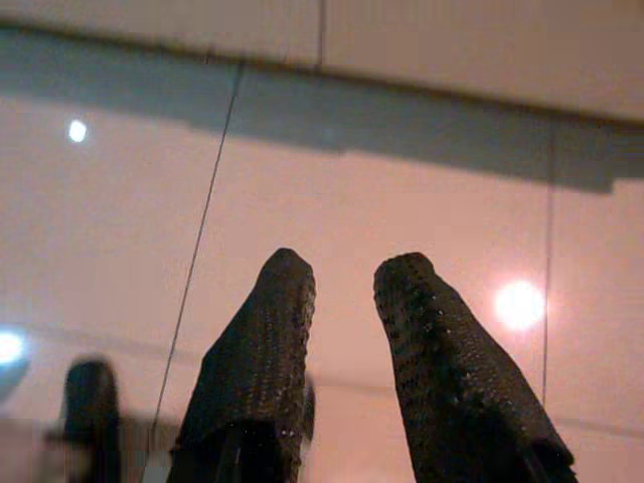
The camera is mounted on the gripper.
Could you tell me how far apart the surface at column 321, row 201 and the surface at column 101, row 111 really are in cm? Reply in plain English.
Answer:
They're about 47.1 cm apart.
How far apart are the surface at column 234, row 184 and the surface at column 213, row 146 in real space, point to point in cm? Reply in plain English.
Answer:
Roughly 8.6 cm.
Compute the depth of the surface at column 234, row 184 in camera coordinates. (Unit: cm) Reply in plain English.
Answer:
70.4 cm.
What depth would a depth sensor at the camera report for the surface at column 321, row 201 in cm? Reply in plain English.
Answer:
Its depth is about 70.0 cm.
Is it the surface at column 120, row 422 or the surface at column 213, row 146 that's farther from the camera? Reply in plain English.
Answer:
It would be the surface at column 213, row 146.
How much distance lies between the surface at column 120, row 422 and the surface at column 166, row 327, point to point in cm? Reply in plain English.
Answer:
~15.0 cm
